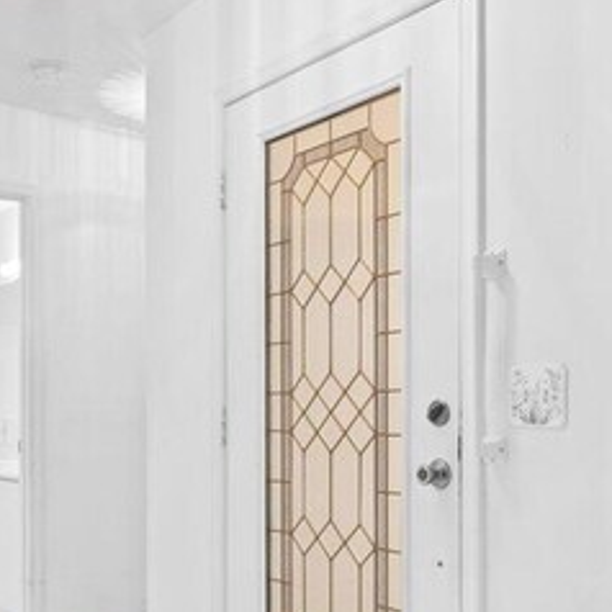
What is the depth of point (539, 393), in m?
2.002
